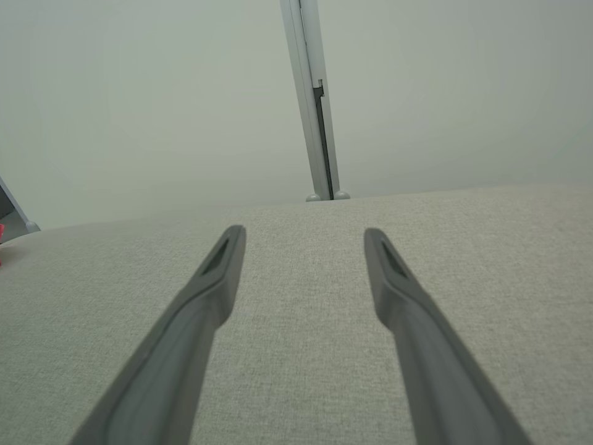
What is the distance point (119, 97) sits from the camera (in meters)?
0.727

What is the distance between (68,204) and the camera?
94.4 cm

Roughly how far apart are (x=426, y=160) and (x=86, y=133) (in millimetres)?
857

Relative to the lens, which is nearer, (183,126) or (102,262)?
(102,262)

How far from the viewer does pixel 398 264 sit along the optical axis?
8.7 centimetres

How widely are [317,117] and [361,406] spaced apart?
1.967 ft

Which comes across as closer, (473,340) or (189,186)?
(473,340)

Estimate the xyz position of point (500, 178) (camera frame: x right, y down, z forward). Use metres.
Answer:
(0.448, -0.097, 0.637)

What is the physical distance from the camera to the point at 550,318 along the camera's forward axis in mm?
203

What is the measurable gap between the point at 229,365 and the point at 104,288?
20.3 cm

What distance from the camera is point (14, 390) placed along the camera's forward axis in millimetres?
243

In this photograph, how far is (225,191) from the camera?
2.626 feet

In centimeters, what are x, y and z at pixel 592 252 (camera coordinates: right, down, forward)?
(26.4, 2.7, 24.9)

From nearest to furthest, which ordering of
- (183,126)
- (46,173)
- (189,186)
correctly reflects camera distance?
1. (183,126)
2. (189,186)
3. (46,173)

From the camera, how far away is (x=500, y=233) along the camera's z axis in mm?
294

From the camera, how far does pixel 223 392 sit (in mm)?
207

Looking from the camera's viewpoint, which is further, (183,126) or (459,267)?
(183,126)

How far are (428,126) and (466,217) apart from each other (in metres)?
0.355

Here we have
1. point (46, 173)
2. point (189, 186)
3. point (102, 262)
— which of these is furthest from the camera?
point (46, 173)

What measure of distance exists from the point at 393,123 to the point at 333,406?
1.904ft

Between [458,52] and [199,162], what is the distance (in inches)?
24.23

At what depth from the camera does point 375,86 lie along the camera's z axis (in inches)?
23.64

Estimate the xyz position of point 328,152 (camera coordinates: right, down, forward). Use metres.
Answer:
(0.076, -0.162, 0.699)
